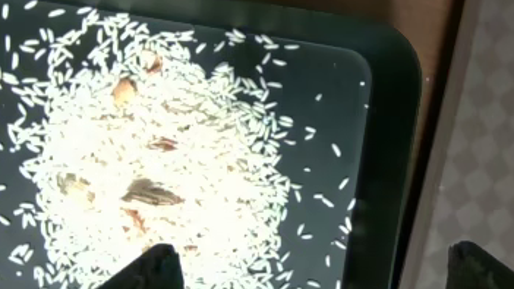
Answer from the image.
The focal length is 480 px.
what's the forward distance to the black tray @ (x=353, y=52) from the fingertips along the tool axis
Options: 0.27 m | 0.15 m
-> 0.15 m
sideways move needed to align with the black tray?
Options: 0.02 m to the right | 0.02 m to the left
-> 0.02 m to the right
